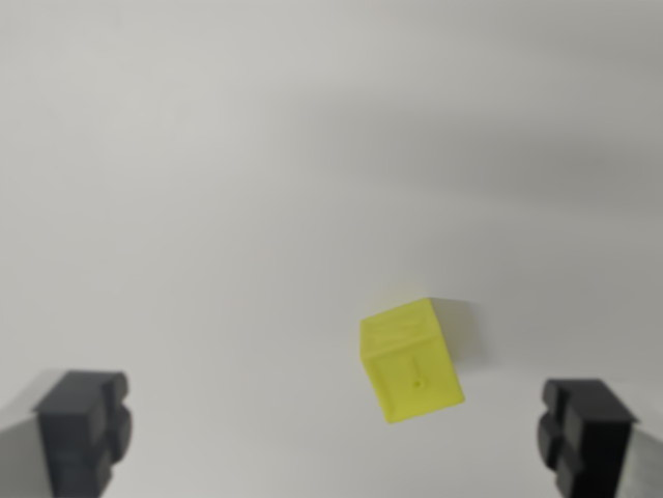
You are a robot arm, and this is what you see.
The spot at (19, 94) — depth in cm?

Around 34.5 cm.

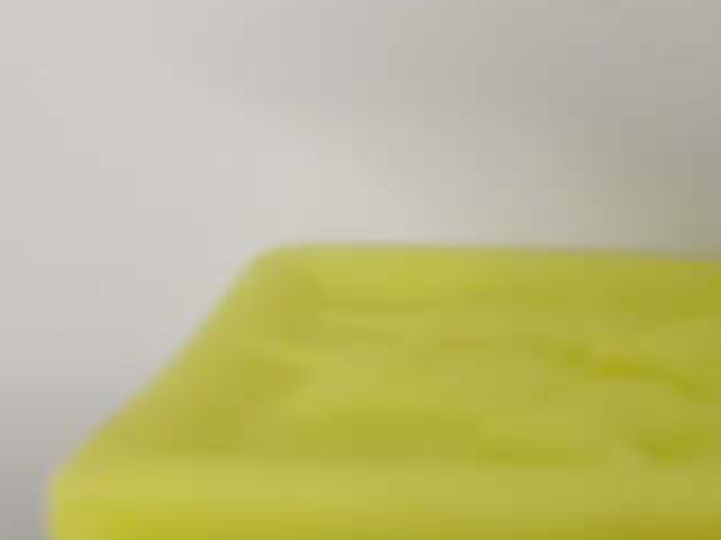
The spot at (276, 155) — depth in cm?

Around 11.6 cm.

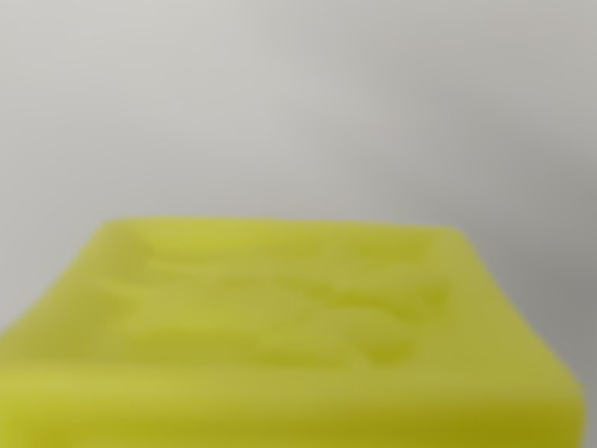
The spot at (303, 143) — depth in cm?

Around 32.1 cm.

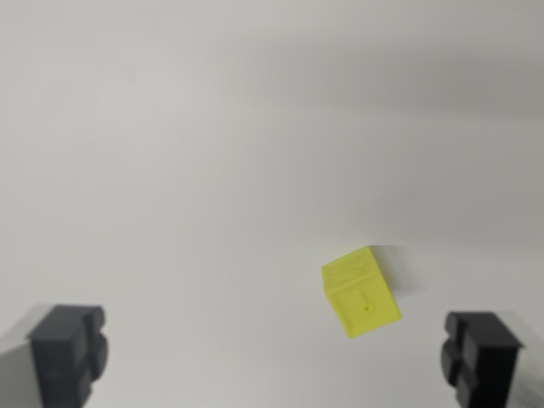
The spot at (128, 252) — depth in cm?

Around 44.1 cm.

